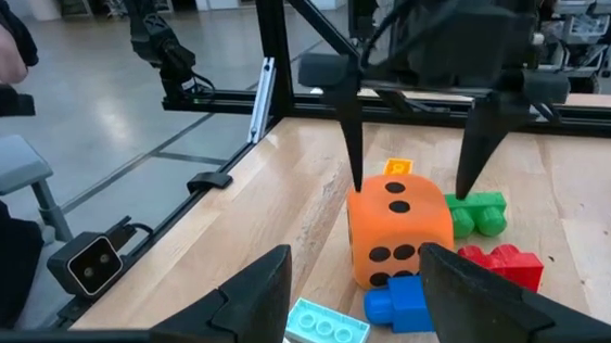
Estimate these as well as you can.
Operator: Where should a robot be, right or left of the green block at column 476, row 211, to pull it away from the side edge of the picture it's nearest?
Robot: left
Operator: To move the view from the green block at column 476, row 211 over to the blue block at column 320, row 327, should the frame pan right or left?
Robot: left
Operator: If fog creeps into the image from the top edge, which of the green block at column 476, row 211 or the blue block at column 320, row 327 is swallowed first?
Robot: the green block
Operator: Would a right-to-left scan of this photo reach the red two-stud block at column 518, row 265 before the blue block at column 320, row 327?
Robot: yes
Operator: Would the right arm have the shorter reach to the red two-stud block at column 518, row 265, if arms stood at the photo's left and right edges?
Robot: yes
